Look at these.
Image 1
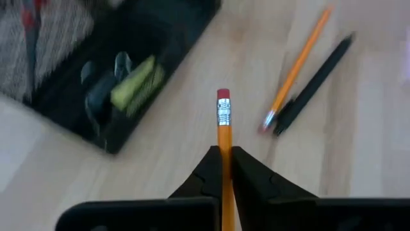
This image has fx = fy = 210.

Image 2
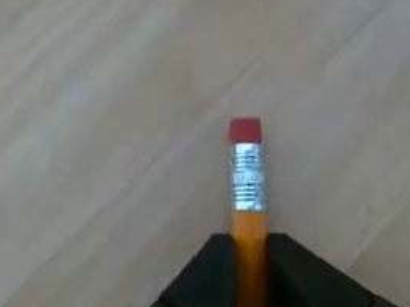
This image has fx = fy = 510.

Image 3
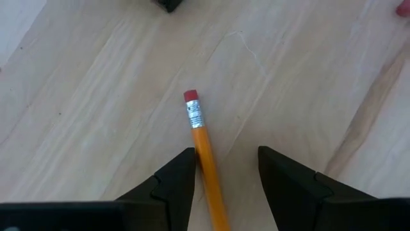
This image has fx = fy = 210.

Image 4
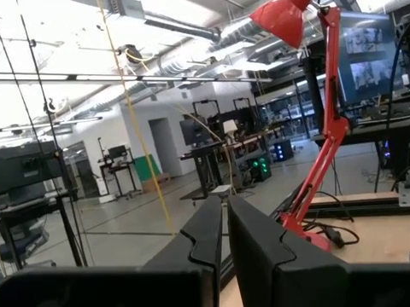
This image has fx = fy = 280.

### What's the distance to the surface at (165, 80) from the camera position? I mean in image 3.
3.6 inches

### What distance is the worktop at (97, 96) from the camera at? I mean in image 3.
3.7 inches

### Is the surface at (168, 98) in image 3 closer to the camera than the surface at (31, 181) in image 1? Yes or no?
yes

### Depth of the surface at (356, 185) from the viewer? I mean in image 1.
6.3 inches

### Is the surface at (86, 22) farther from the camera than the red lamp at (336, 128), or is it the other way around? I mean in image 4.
the surface at (86, 22)

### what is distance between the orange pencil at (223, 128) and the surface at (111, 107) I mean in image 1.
4.2 inches

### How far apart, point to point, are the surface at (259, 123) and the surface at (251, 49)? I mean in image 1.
3.2 inches

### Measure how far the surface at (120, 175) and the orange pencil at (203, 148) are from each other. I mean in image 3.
1.6 inches

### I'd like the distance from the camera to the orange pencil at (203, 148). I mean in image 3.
3.4 inches

